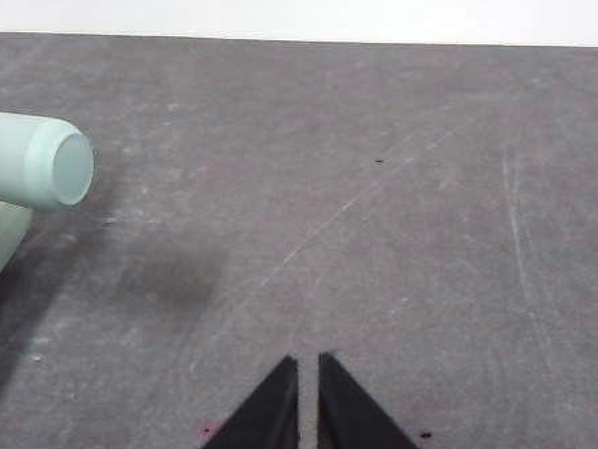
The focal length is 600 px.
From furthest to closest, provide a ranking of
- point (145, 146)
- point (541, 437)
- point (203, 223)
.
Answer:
point (145, 146), point (203, 223), point (541, 437)

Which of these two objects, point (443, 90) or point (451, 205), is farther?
point (443, 90)

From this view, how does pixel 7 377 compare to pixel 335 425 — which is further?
pixel 7 377

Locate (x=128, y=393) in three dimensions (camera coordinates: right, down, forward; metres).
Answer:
(-0.074, 0.074, 0.264)

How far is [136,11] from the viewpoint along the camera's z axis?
2.231 ft

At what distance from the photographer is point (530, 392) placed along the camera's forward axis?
27.3cm

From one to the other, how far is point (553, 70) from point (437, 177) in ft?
0.96

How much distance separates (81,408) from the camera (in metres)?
0.26

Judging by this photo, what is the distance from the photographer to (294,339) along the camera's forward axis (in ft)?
0.97

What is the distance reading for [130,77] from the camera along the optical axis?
0.58m

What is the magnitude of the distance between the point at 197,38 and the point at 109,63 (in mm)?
122

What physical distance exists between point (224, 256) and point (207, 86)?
10.54 inches

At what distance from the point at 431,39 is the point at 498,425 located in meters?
0.52

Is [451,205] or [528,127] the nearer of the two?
[451,205]

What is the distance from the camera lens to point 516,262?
1.166 feet

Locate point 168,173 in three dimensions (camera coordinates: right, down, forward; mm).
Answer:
(-92, -36, 428)

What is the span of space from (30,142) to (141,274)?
147 millimetres

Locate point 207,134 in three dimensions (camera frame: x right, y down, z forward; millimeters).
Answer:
(-73, -72, 483)

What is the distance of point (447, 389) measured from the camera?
0.893 ft

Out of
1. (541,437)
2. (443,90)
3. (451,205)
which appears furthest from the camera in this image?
(443,90)

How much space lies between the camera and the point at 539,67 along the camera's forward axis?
646 millimetres

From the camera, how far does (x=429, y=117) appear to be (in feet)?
1.73

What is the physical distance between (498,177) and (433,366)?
204mm
